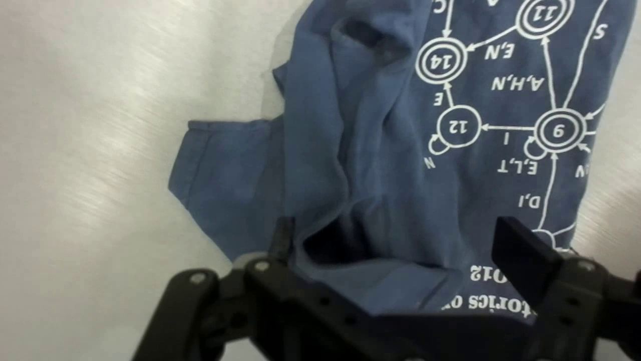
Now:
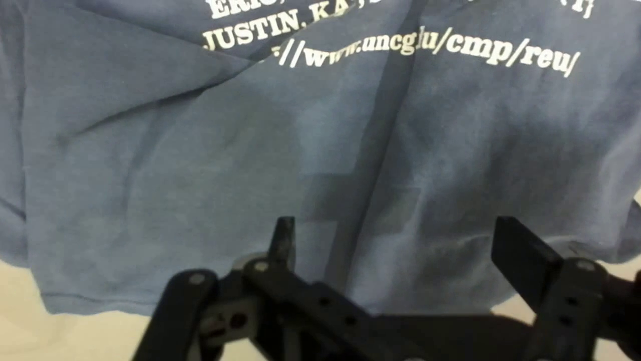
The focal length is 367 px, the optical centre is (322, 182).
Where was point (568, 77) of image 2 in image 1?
out of view
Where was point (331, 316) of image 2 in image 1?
on the gripper
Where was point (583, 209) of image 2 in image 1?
out of view
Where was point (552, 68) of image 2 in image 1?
out of view
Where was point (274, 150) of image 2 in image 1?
hidden
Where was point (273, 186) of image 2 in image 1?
hidden
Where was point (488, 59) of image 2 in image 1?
out of view
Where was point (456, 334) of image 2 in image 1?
on the gripper
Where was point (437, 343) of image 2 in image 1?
on the gripper
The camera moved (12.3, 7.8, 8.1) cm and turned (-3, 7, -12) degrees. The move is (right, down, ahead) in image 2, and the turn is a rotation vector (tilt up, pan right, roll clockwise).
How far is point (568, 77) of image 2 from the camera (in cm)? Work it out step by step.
Same point in image 1: out of view, so can't triangulate
Estimated depth ≈ 17.2 cm
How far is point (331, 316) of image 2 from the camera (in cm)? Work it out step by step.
Same point in image 1: it moves with the camera, so can't triangulate
Estimated depth ≈ 8.7 cm
